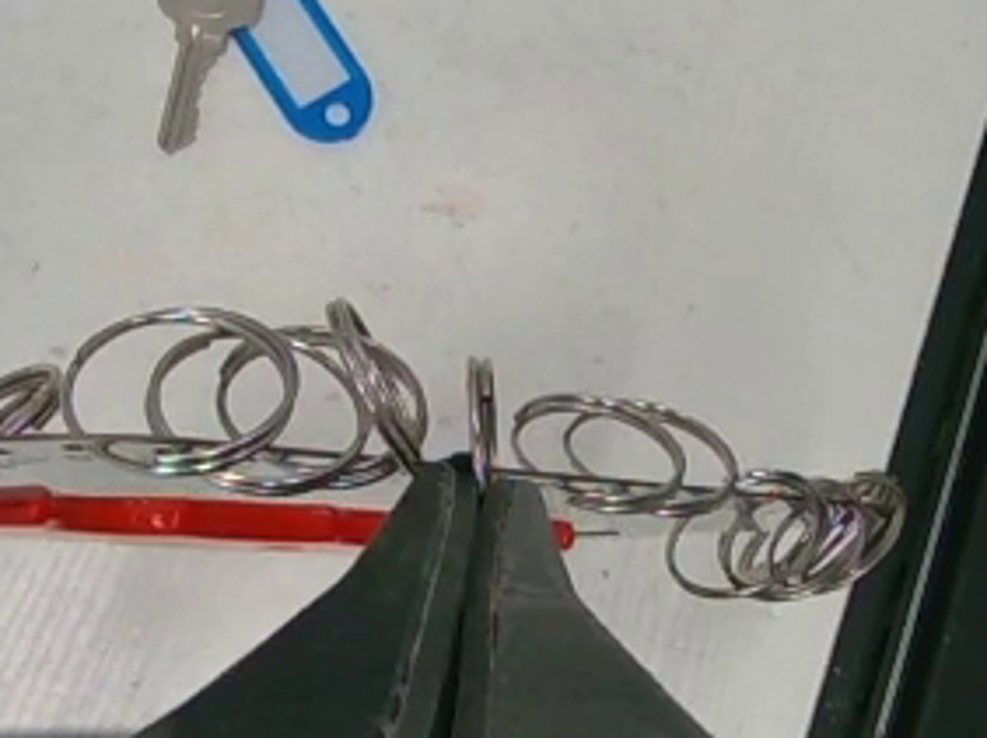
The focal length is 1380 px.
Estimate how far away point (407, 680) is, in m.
0.09
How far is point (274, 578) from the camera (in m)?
0.31
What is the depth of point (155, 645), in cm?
30.0
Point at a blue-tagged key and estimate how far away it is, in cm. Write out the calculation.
Location: (313, 78)
Edge pixels: (264, 81), (338, 34)
Size in pixels = sqrt((338 - 264)**2 + (81 - 34)**2) = 88 px
Real size ~ 2.2 cm
Distance from the camera = focal length * real size / size in pixels = 1380 * 2.2 / 88 = 34.5 cm
